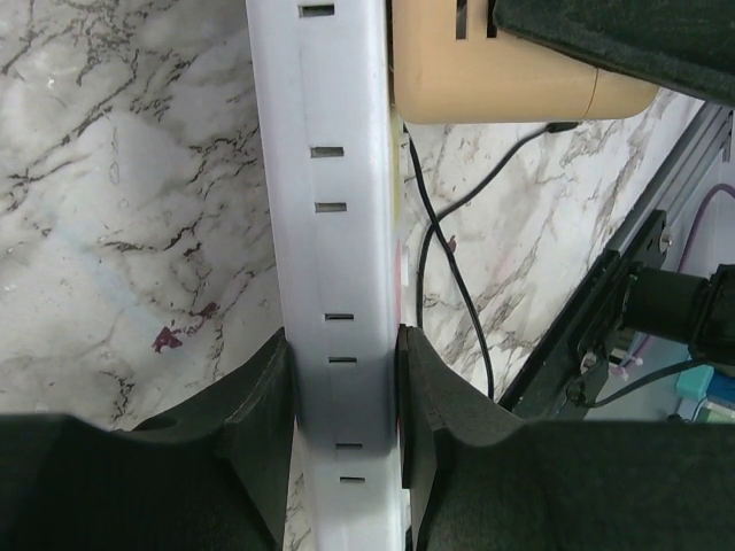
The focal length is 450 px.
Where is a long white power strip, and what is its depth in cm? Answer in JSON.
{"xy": [319, 54], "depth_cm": 10.0}
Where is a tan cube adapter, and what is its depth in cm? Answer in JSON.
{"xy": [457, 74], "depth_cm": 9.8}
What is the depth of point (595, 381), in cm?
43.9
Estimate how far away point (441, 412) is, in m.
0.08
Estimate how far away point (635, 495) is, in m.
0.03
